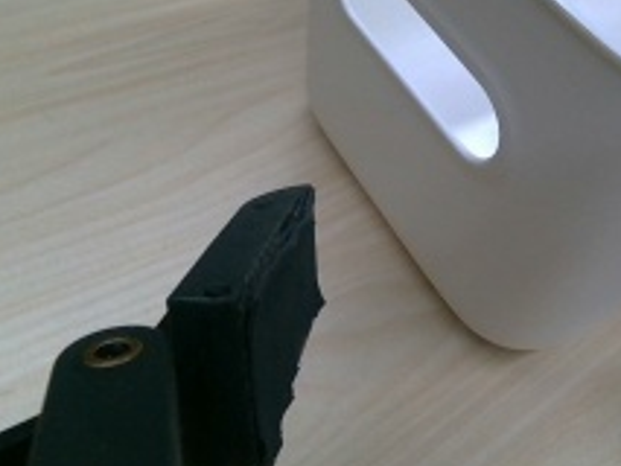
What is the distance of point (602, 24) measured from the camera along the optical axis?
344 mm

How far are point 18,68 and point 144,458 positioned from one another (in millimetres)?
284

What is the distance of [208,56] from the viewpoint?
313 mm

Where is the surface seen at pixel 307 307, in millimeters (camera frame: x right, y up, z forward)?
(0, -11, 98)

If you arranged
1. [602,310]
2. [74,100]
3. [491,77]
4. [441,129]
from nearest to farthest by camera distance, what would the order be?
[491,77] → [441,129] → [602,310] → [74,100]

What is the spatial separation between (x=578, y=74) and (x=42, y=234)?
0.206 metres

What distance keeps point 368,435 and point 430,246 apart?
69 mm

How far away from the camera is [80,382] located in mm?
68

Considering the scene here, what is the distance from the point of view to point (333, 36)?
0.228m

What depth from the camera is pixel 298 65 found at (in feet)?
1.031

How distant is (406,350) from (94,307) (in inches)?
4.43

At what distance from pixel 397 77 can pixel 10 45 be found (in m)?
0.201

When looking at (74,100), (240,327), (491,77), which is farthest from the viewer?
(74,100)

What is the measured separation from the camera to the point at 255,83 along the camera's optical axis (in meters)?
0.305

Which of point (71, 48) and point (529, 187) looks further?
point (71, 48)

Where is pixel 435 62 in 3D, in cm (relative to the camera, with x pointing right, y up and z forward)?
(6.4, 8.7, 31.2)

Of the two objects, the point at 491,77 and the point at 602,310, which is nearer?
the point at 491,77

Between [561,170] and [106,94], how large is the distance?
0.711 feet

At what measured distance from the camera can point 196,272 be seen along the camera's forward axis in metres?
0.079

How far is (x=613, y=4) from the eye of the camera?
34.8 centimetres

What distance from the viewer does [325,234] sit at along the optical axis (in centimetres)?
26.2

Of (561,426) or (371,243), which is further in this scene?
(371,243)

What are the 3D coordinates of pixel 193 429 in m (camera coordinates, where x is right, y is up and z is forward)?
(-0.013, -0.023, 0.078)
